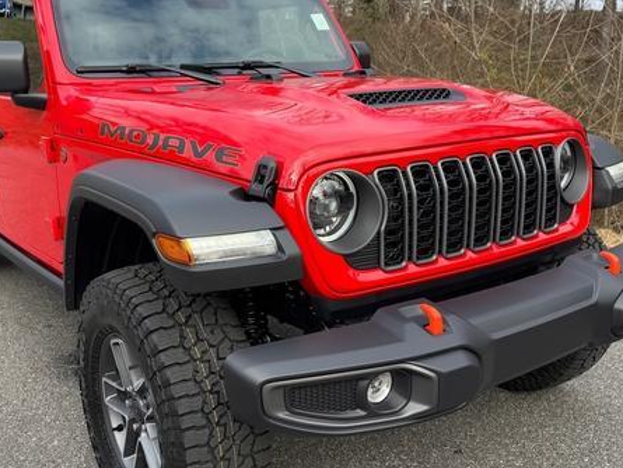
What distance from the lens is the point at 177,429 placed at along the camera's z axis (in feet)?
6.27

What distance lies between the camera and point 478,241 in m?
2.33

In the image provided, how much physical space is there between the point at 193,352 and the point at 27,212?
1814 mm

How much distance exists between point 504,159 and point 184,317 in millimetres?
1142

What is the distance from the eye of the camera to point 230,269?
1.81 meters

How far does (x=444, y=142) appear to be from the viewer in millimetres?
2169

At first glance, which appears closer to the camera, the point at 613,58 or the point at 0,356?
the point at 0,356

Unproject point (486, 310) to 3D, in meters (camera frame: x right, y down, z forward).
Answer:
(0.50, 0.22, 2.08)

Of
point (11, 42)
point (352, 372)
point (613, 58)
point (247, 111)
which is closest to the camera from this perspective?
point (352, 372)

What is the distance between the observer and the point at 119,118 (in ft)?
8.20

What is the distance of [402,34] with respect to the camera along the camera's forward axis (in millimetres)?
9353

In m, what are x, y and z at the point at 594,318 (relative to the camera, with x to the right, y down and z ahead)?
(0.86, 0.26, 2.25)

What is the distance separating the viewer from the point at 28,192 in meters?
3.30

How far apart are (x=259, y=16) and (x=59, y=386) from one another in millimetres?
2004

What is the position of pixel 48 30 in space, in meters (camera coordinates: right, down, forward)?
(-1.11, -0.86, 2.97)

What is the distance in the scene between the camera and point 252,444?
200 cm

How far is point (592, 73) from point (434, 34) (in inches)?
81.0

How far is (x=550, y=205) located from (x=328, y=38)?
64.7 inches

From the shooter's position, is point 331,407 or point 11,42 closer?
point 331,407

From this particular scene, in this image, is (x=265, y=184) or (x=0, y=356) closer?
(x=265, y=184)

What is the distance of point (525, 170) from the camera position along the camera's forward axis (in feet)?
7.89

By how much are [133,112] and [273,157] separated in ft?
2.42

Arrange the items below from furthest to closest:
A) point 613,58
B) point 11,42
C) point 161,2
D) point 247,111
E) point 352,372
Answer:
point 613,58 → point 161,2 → point 11,42 → point 247,111 → point 352,372
